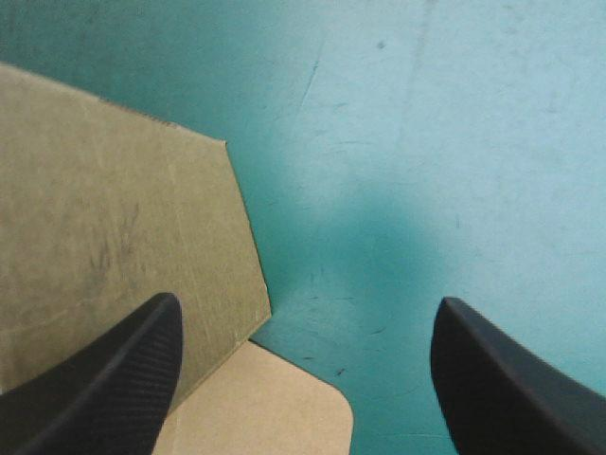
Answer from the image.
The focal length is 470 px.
The distance between the camera and the spot at pixel (260, 300) comes out to 9.9in.
From where the picture was taken, the spot at pixel (588, 65) is about 9.2in away.
The real-world distance between the spot at pixel (439, 418) and the spot at pixel (184, 68) is approximately 9.3in.
The camera sees the spot at pixel (439, 418) at a depth of 9.8in.
The vector from the spot at pixel (588, 65) to the spot at pixel (576, 263) has a length of 3.9in.
The estimated distance from the spot at pixel (260, 300) to the spot at pixel (268, 241) is 1.3in.
In camera coordinates, the spot at pixel (268, 241) has a depth of 10.3in.
